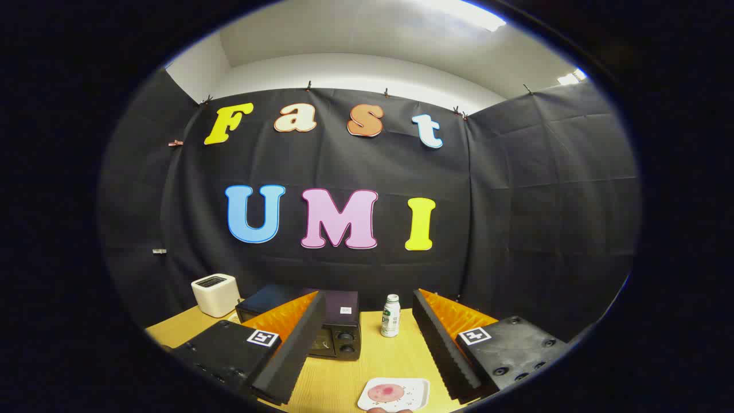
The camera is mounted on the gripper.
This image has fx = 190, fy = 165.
I'm trying to tell which is farther from the camera, the black toaster oven @ (335, 327) or the green label @ (390, 316).
=> the green label
Okay, how far behind the point at (503, 168) does the point at (446, 117) sit? Roughly is fine.
=> around 23 cm
Check whether the distance from the camera to the point at (455, 110) exceeds 300 cm.
=> no
Which is at less depth: the point at (260, 96) or the point at (437, 341)?
=> the point at (437, 341)
Less than 50 cm between the lens and the point at (485, 261)?
=> no
